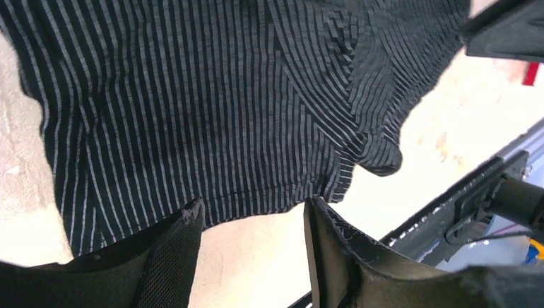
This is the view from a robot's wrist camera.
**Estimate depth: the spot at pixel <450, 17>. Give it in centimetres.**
That's 26.8 cm.

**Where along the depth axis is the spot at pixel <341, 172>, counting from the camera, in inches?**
9.9 in or so.

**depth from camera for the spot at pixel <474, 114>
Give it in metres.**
Maybe 0.371 m.

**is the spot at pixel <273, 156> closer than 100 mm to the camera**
No.

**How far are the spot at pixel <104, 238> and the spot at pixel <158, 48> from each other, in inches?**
Somewhere around 4.3 in.

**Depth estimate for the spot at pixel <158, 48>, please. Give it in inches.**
About 6.0 in from the camera.

